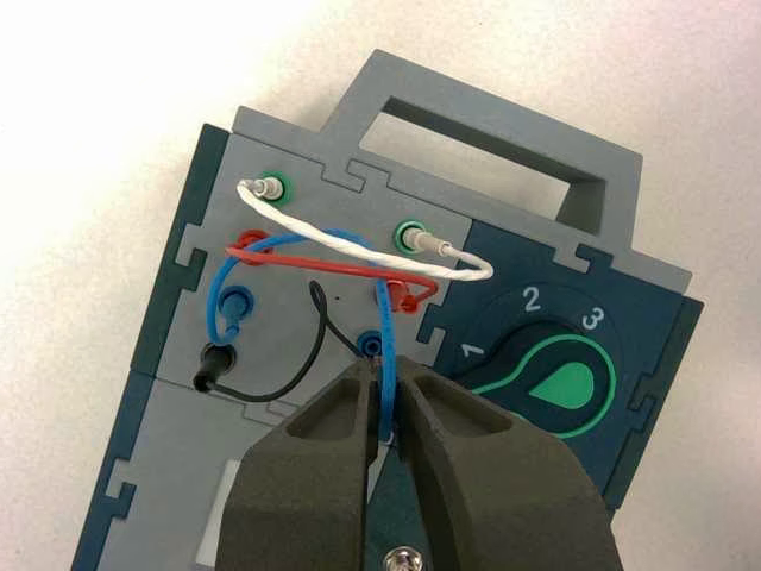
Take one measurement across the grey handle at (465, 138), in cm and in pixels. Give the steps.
True span ≈ 12.5 cm
Edge pixels: (345, 94), (635, 201)
Span in the image = sqrt((635 - 345)^2 + (201 - 94)^2) = 309 px
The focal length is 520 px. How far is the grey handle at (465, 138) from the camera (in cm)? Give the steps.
Distance = focal length * true span / span in the image = 520 * 12.5 / 309 = 21.0 cm
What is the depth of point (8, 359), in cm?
28.2
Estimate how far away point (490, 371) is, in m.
0.202
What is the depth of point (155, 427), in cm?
20.5
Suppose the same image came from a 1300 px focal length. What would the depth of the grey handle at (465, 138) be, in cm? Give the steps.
Distance = focal length * true span / span in the image = 1300 * 12.5 / 309 = 52.6 cm
